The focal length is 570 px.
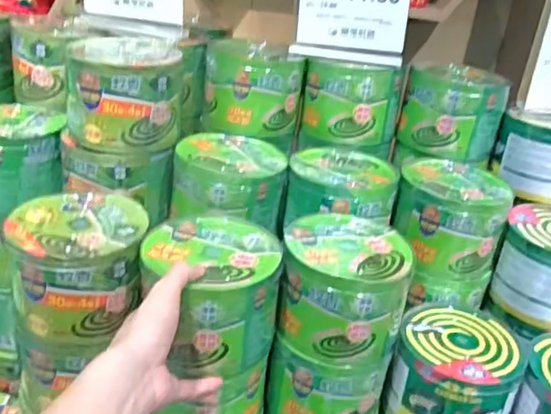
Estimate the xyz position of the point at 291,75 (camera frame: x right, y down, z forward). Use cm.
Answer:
(2.1, -17.2, 75.5)

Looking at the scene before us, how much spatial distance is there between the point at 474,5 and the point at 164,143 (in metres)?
0.717

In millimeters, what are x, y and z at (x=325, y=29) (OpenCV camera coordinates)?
(66, -235, 761)

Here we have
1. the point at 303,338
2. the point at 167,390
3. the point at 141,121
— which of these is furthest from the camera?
the point at 141,121

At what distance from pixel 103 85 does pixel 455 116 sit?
43.8cm

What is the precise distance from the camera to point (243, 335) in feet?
1.764

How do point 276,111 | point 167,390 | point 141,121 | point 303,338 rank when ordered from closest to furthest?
point 167,390
point 303,338
point 141,121
point 276,111

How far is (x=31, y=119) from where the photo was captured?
2.411 feet

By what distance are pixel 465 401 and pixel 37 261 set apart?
0.451m

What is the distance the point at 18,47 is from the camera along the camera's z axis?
30.38 inches

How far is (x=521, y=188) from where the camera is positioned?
78.7 centimetres

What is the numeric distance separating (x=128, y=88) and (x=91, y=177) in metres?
0.117

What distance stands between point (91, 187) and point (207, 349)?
26.7cm

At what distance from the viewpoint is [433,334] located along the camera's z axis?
65.4 cm

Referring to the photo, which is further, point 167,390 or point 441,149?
point 441,149

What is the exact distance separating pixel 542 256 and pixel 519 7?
1.881 ft

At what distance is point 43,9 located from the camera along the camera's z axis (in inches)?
40.81

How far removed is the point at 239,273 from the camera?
531 millimetres

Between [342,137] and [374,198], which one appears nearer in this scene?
[374,198]

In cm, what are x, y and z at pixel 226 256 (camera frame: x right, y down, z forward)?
(-4.8, 4.9, 56.6)

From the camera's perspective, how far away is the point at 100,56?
0.643 metres

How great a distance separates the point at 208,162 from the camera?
673mm

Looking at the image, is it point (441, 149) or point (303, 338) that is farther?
point (441, 149)
